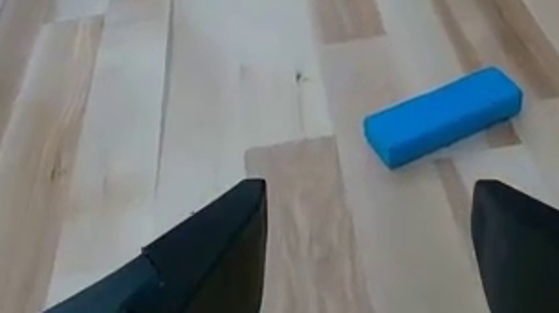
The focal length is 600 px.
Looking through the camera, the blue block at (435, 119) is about two hundred seventy-eight millimetres away.
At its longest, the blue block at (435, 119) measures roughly seventy-seven millimetres.
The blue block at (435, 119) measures twenty-eight millimetres across.
